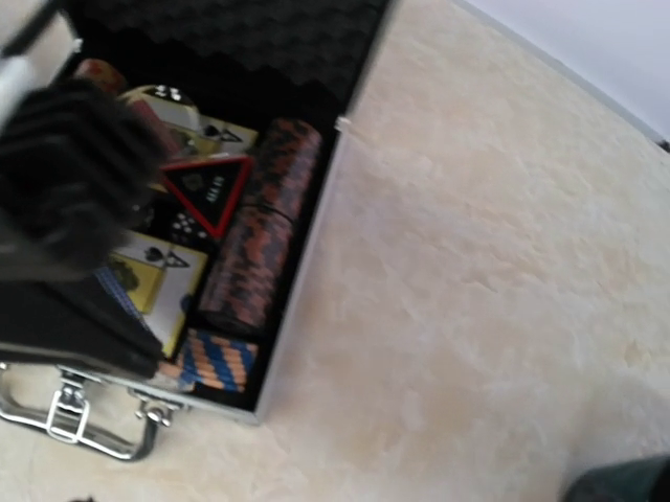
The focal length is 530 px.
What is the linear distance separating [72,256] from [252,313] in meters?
0.209

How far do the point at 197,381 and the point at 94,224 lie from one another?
208 millimetres

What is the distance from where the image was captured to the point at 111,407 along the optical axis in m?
0.285

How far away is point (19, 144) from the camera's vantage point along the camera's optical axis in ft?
0.241

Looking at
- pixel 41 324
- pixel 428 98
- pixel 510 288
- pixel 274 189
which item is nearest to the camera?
pixel 41 324

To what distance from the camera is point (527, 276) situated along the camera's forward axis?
382mm

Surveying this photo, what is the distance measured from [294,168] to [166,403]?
0.514 ft

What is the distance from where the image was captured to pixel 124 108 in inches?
3.48

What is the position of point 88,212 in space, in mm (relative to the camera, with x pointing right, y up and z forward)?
(-38, 6, 79)

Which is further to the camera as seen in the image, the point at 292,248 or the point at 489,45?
the point at 489,45

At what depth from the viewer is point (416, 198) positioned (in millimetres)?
389

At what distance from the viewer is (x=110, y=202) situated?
84 millimetres

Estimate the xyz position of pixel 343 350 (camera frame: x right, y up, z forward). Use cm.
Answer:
(0.9, -6.2, 33.0)

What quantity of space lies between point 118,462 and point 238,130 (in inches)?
8.64

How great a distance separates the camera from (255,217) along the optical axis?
1.004 ft

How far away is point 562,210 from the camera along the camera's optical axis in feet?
1.369

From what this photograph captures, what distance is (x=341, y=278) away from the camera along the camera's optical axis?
350 mm

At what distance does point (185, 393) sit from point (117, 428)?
0.053m

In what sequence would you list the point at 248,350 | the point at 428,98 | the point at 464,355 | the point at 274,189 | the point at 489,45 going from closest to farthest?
the point at 248,350 < the point at 274,189 < the point at 464,355 < the point at 428,98 < the point at 489,45

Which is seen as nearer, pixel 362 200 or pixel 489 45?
pixel 362 200

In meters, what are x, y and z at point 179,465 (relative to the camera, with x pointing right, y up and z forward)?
(-0.084, -0.120, 0.281)

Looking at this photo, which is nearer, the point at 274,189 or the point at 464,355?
the point at 274,189

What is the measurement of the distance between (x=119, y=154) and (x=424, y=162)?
13.44 inches
